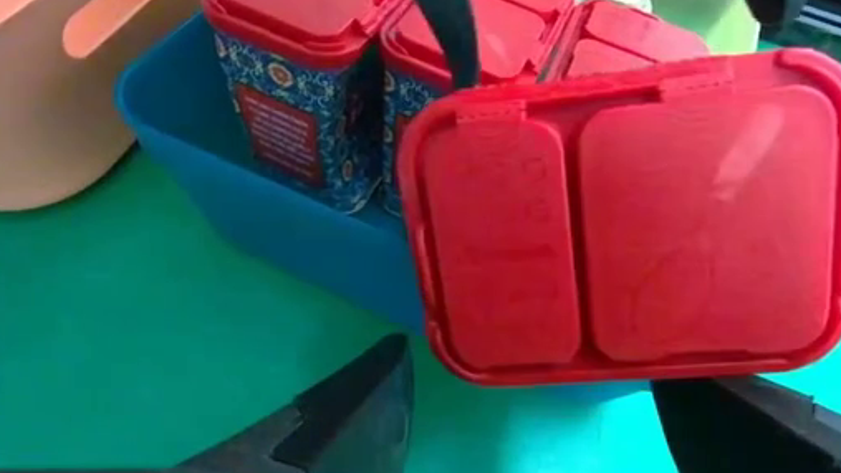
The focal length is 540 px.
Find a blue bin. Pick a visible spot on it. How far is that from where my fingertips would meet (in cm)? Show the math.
Where the fingertips would meet: pixel (540, 356), depth ≈ 10.9 cm
Blue bin: pixel (343, 252), depth ≈ 16.2 cm
Forward = object depth − fingertip depth = 16.2 − 10.9 = 5.3 cm
Right of the fingertips ≈ -5.4 cm
Down from the fingertips ≈ -2.3 cm
Straight-line distance = √(forward² + right² + down²) = √(5.3² + (-5.4)² + (-2.3)²) = 7.9 cm
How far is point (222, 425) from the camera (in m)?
0.170
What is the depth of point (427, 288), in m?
0.084
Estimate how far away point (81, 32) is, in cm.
15.7
